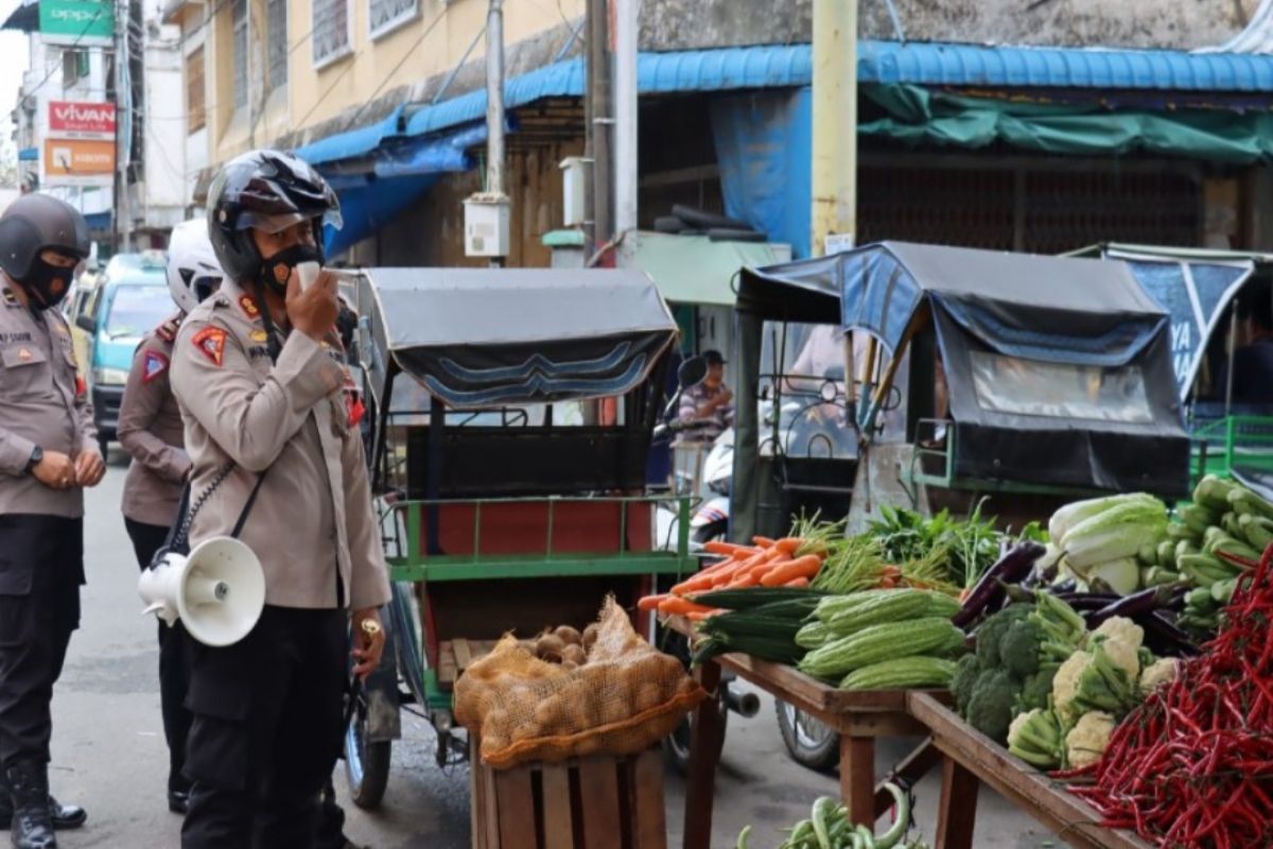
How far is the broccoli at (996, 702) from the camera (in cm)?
389.6
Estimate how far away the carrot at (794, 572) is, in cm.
541.4
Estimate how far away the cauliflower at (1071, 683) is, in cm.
375.0
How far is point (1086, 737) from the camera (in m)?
3.55
